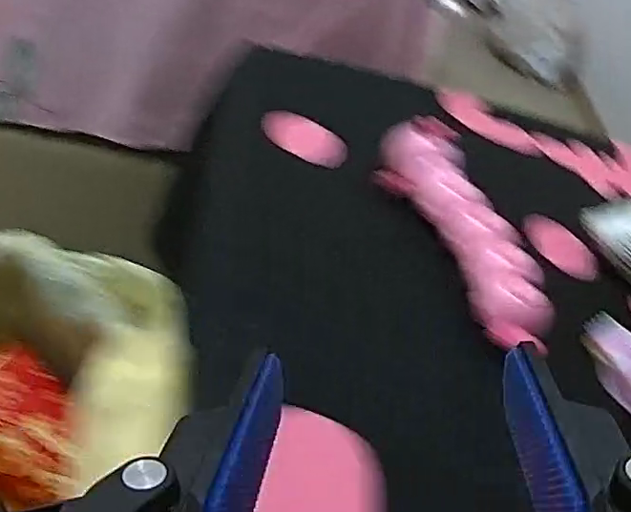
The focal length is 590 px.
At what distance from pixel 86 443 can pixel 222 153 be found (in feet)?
0.58

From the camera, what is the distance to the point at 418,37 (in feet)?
1.88

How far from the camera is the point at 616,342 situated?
0.817 feet

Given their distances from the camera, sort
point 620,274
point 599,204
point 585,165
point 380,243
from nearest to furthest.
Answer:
point 380,243 < point 620,274 < point 599,204 < point 585,165

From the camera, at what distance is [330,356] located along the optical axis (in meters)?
0.23

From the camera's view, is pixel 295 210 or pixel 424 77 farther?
pixel 424 77

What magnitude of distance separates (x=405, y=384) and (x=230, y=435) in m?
0.14

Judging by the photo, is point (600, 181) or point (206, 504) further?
point (600, 181)

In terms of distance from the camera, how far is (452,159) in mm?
314

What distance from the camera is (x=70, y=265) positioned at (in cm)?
25.6

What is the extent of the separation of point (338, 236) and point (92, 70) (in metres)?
0.40

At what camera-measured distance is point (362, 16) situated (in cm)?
49.4

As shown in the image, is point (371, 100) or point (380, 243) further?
point (371, 100)

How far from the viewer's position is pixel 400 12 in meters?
0.52

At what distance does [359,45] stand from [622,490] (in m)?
0.50

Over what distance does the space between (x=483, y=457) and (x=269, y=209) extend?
153mm

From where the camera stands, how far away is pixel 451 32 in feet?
6.15

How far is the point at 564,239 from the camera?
1.100 ft

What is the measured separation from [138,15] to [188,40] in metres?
0.06

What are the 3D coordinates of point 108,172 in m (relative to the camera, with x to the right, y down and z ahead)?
(-0.237, -0.092, 0.633)

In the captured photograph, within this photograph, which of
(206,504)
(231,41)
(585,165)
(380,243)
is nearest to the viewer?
(206,504)

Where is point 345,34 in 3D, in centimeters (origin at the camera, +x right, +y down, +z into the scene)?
(2.4, -19.9, 50.2)

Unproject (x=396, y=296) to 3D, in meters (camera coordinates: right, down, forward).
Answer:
(0.036, 0.019, 0.262)
